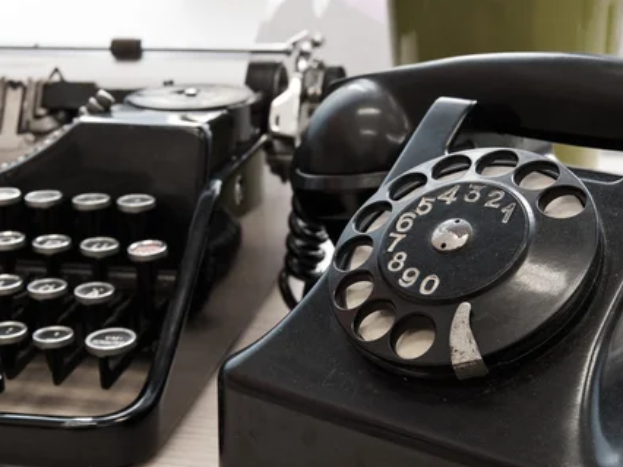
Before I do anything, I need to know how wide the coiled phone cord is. Something like 1.5 centimetres.
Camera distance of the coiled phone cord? It's about 61.9 centimetres away.
